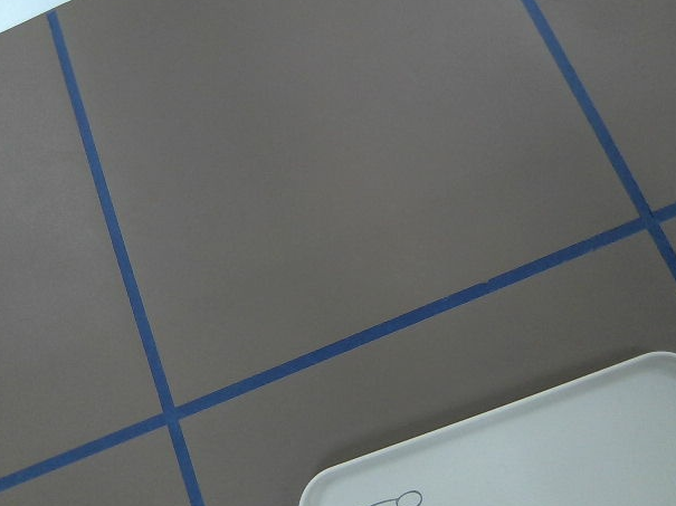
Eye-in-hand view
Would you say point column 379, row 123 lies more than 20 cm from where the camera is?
Yes
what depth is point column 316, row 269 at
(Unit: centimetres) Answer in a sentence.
In this image, the depth of point column 316, row 269 is roughly 42.0 cm.
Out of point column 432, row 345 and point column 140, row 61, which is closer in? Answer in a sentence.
Between point column 140, row 61 and point column 432, row 345, the nearer to the camera turns out to be point column 432, row 345.
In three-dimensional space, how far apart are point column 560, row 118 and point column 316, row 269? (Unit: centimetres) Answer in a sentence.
A straight line from point column 560, row 118 to point column 316, row 269 would be 23.2 cm long.
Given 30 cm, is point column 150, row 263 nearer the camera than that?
No
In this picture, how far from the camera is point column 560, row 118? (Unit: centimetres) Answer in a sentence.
Relative to the camera, point column 560, row 118 sits at a depth of 41.8 cm.
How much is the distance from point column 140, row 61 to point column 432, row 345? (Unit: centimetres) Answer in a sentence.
The straight-line distance between point column 140, row 61 and point column 432, row 345 is 36.4 cm.
